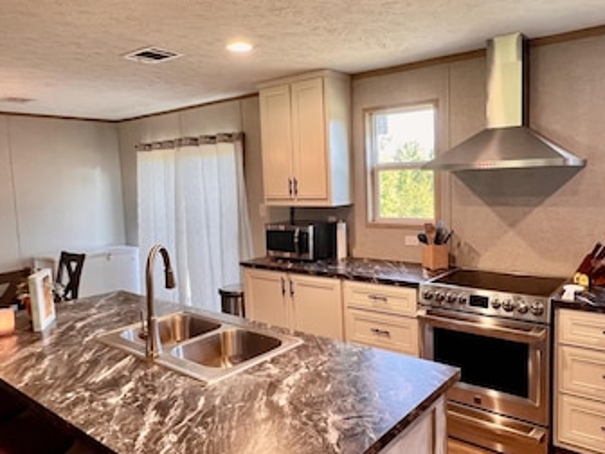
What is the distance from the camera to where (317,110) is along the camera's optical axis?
12.1 feet

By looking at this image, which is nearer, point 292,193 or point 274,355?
point 274,355

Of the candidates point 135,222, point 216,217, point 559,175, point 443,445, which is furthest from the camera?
point 135,222

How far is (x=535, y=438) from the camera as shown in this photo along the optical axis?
245cm

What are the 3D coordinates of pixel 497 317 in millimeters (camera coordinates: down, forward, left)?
(506, 2527, -1102)

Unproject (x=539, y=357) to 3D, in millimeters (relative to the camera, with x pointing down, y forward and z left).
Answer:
(695, 2393, -1272)

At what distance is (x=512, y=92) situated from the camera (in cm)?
280

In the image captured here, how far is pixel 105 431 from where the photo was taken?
1.32 meters

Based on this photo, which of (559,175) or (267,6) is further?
(559,175)

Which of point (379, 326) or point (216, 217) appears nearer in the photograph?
point (379, 326)

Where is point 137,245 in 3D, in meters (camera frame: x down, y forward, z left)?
(0.23, 6.19, 2.05)

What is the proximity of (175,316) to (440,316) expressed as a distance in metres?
1.51

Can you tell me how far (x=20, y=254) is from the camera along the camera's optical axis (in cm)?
559

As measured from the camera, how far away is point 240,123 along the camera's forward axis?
473 centimetres

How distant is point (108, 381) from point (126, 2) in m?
1.69

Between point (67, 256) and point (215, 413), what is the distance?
407 cm

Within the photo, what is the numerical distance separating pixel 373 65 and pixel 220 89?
1.49m

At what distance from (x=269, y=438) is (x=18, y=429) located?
1244mm

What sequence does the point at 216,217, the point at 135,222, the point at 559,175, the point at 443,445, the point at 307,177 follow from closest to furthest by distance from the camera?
the point at 443,445 → the point at 559,175 → the point at 307,177 → the point at 216,217 → the point at 135,222

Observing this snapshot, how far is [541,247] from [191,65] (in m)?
2.74

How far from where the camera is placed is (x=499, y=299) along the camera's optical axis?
8.25ft

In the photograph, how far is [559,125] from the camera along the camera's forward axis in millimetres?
2800

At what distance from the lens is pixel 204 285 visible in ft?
16.9
